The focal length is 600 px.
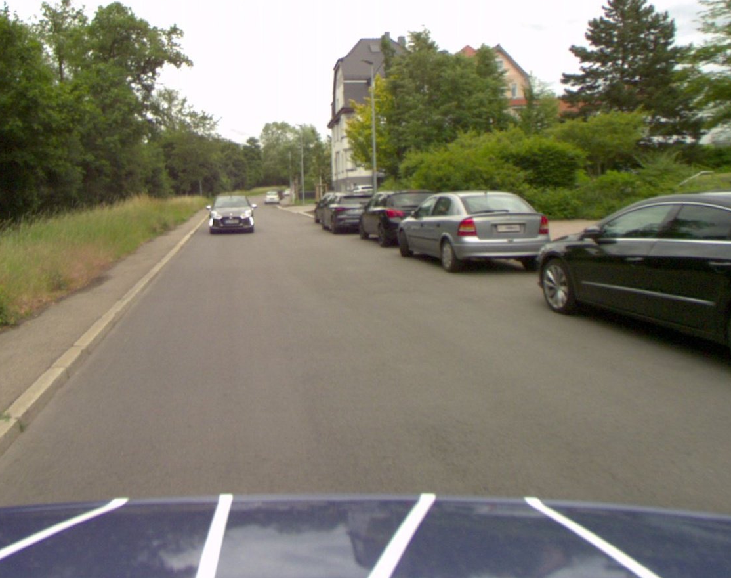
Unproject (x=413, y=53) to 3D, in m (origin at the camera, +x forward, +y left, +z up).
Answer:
(38.70, -3.01, 15.20)

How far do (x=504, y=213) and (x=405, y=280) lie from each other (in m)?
2.08

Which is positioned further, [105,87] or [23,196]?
[105,87]

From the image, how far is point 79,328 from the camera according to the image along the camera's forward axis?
6.91 metres

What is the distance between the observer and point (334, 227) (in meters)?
21.0

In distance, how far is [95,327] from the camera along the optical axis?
22.7 ft

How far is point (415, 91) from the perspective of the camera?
36455mm

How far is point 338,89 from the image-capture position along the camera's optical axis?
65255 millimetres

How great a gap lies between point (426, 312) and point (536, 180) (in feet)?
57.4

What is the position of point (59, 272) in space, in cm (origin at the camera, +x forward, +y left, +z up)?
(933, 517, 19)

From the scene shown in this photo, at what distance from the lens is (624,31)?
1568 inches

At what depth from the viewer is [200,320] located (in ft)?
25.4

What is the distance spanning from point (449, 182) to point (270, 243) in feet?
25.1

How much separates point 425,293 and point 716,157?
43.5m

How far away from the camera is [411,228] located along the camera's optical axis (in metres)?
13.0

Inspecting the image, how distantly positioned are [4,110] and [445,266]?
18923 millimetres

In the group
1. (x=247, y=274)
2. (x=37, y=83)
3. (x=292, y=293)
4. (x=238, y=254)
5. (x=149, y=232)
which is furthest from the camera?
(x=37, y=83)

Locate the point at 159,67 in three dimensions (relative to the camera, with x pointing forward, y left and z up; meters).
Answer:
(44.92, 16.81, 17.97)

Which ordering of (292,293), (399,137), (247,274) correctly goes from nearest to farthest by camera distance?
1. (292,293)
2. (247,274)
3. (399,137)

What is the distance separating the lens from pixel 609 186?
24.4 metres

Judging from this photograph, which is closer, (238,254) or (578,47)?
(238,254)

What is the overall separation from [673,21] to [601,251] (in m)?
42.0

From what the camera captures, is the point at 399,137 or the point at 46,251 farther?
the point at 399,137
